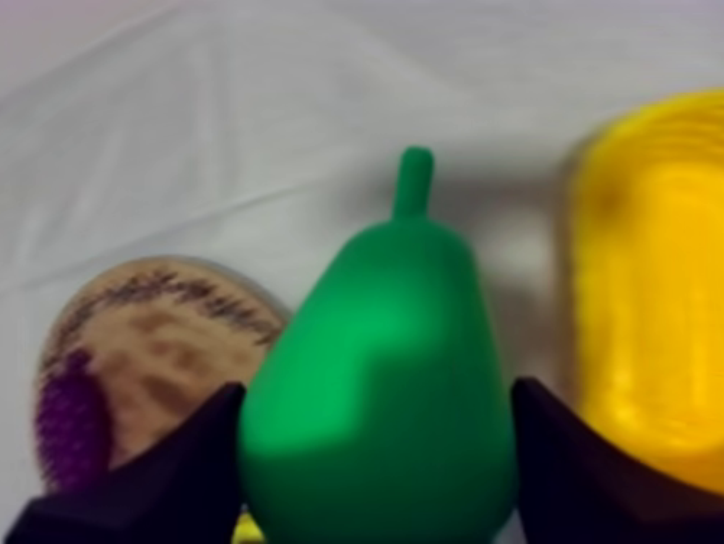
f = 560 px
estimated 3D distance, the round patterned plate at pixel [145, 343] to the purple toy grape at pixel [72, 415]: 8.3 cm
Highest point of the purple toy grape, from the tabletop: 5.0 cm
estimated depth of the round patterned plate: 39.5 cm
